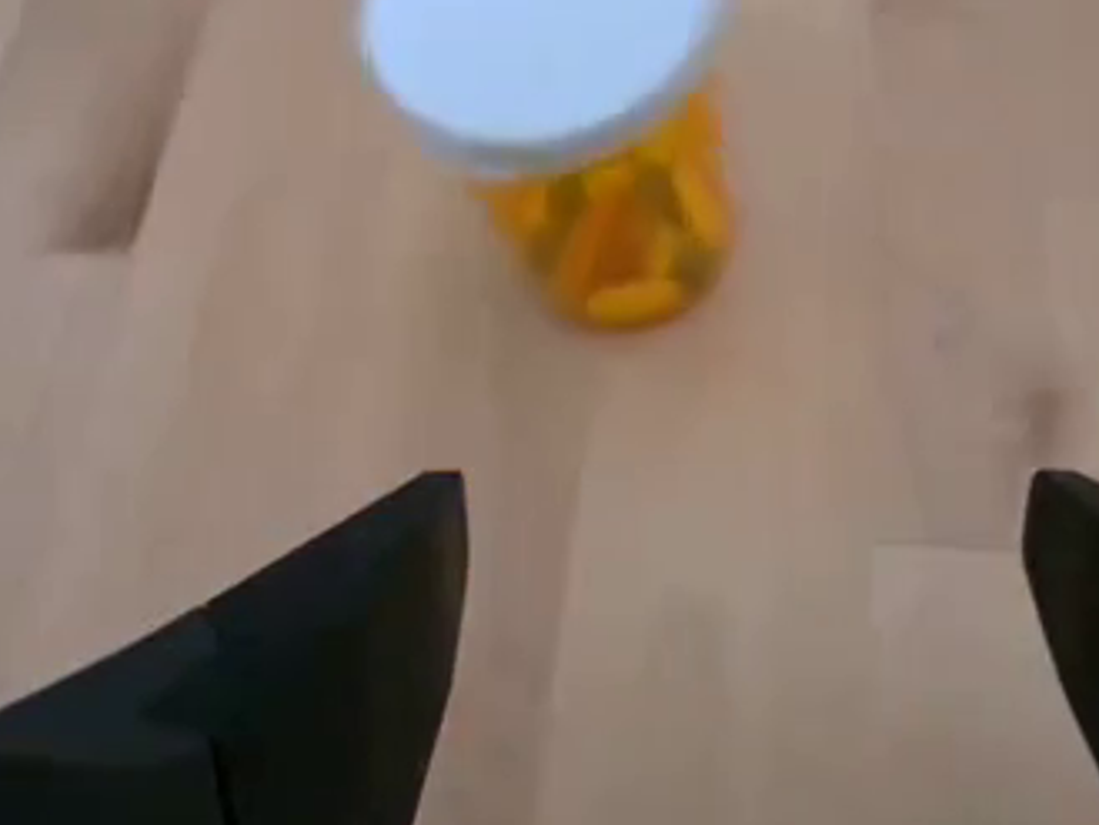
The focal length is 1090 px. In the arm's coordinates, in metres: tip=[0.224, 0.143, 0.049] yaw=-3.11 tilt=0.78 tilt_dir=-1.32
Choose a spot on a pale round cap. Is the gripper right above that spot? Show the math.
Pale round cap: pixel (542, 1)
Going straight down, the gripper lands at: (794, 598)
Gap right in the image ≈ -0.022 m
Gap up in the image ≈ 0.063 m
Image right, in the arm's axes = (cos(yaw), sin(yaw)) = (cos(-3.11), sin(-3.11)) = (-1.000, -0.032)
Image up, in the arm's axes = (-sin(yaw), cos(yaw)) = (0.032, -1.000)
Move = gap right × image right + gap up × image up = -0.022 × (-1.000, -0.032) + 0.063 × (0.032, -1.000) = (0.024, -0.062) m
New position = tip + move = (0.224, 0.143) + (0.024, -0.062) = (0.248, 0.081) m
Distance to move = √(0.024² + (-0.062)²) = 0.066 m
Lined up (within 0.02 m)? 0.066 ≥ 0.02, so no
